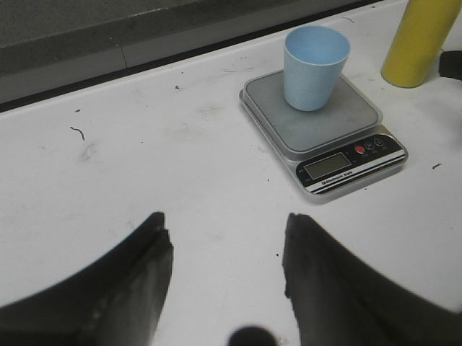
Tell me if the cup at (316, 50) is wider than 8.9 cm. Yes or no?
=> no
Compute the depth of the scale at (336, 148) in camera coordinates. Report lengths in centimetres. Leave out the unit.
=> 43.8
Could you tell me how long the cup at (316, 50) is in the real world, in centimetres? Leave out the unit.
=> 9.9
